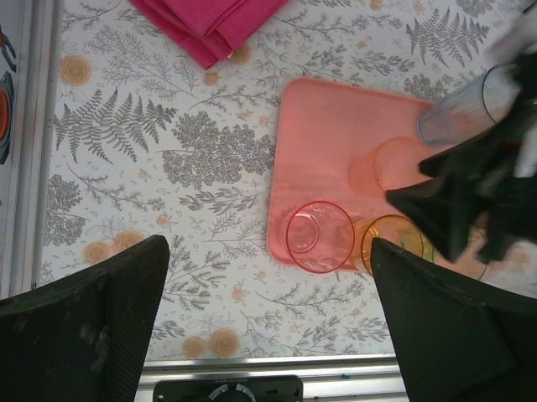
the tray at (332, 121) horizontal side vs hand:
right
depth at the magenta cloth at (210, 28) (cm):
42
the magenta cloth at (210, 28) L-R distance from jaws (cm; positive means right):
-8
the tray at (332, 121) forward separation from the fingertips along the gripper's axis (cm):
32
